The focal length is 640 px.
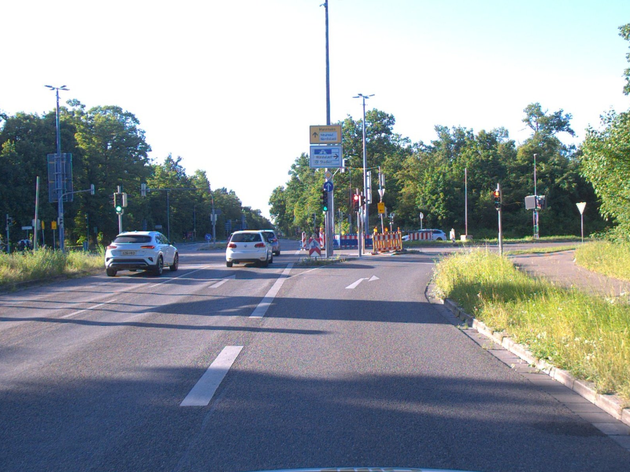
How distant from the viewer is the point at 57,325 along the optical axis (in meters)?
10.8

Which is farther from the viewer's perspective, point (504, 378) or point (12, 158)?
point (12, 158)

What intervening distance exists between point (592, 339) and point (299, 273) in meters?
17.1

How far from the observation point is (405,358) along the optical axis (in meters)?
7.71

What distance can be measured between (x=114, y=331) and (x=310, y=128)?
2632 cm

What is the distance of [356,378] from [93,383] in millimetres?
2737

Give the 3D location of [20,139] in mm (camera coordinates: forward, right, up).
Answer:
(80945, -36881, 11614)

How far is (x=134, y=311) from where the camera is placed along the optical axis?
41.6 feet

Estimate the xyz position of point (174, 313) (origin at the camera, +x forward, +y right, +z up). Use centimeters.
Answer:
(1235, -270, -142)

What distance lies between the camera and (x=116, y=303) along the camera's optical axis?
14173mm

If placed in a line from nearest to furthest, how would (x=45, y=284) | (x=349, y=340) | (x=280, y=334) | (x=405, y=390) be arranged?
(x=405, y=390) → (x=349, y=340) → (x=280, y=334) → (x=45, y=284)

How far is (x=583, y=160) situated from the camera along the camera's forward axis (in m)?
26.3

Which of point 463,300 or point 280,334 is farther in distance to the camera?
point 463,300

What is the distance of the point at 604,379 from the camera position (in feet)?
19.0

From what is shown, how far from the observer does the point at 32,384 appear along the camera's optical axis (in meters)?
6.71

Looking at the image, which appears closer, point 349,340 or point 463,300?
point 349,340

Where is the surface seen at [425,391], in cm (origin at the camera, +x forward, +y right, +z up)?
(616, 108, -144)

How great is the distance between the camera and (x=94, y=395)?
6.26m

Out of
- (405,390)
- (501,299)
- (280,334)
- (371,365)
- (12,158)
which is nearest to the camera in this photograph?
(405,390)

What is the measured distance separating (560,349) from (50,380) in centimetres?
547

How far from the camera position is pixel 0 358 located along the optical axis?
8079 millimetres

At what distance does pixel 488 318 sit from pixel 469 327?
1.11 ft

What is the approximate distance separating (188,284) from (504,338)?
12.1 m
